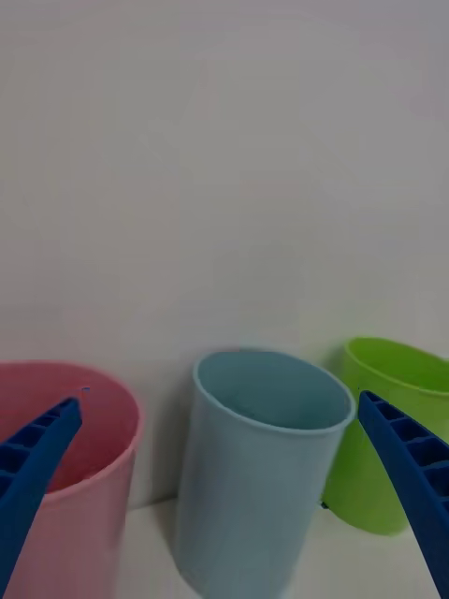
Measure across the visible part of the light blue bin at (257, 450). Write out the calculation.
Physical span ≈ 14.5 cm
Edges: (183, 468), (324, 485)
Apparent span = √((324 − 183)² + (485 − 468)²) = 142 px
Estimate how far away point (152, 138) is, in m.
0.331
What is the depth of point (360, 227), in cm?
49.0
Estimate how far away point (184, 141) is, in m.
0.346
